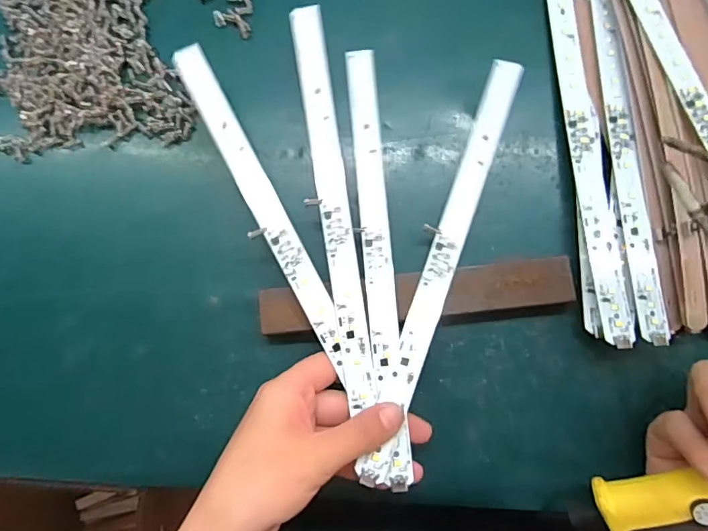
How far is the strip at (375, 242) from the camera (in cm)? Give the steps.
Edge pixels: (356, 52), (397, 490)
True size ≈ 28.0 cm
Size in pixels = sqrt((397 - 356)^2 + (490 - 52)^2) = 440 px
Focal length ≈ 490 px
Depth = focal length * true size / size in pixels = 490 * 28.0 / 440 = 31.2 cm
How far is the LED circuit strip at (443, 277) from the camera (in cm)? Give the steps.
Edge pixels: (504, 60), (389, 485)
True size ≈ 27.6 cm
Size in pixels = sqrt((504 - 389)^2 + (485 - 60)^2) = 440 px
Depth = focal length * true size / size in pixels = 490 * 27.6 / 440 = 30.7 cm
